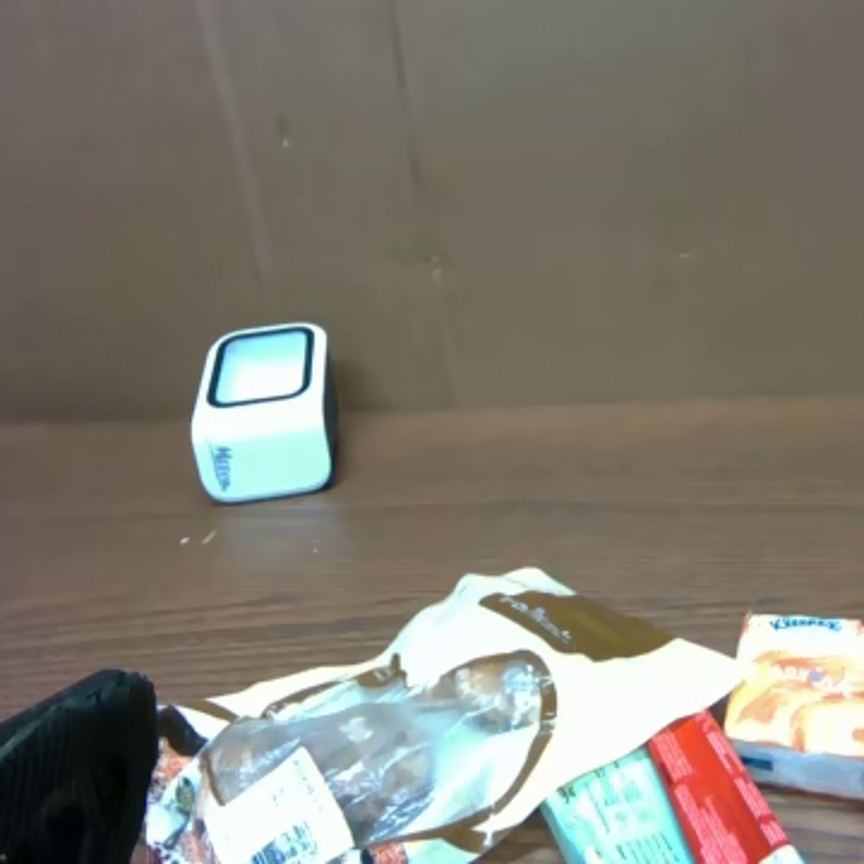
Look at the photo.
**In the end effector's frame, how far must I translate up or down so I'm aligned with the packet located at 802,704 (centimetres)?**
14.5cm down.

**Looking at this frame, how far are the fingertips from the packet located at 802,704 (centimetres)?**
23.4cm.

